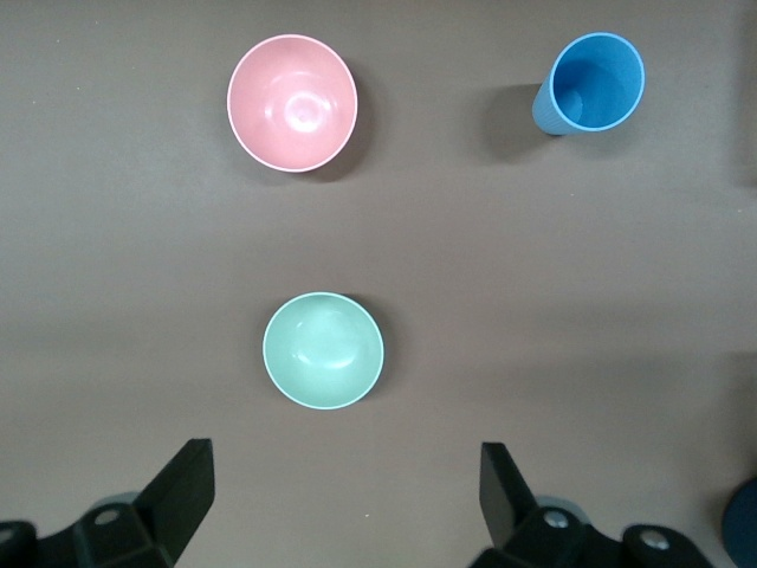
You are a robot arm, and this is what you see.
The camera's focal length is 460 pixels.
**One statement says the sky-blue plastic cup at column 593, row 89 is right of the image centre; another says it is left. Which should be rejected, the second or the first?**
the second

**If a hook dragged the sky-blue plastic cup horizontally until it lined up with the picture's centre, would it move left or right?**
left

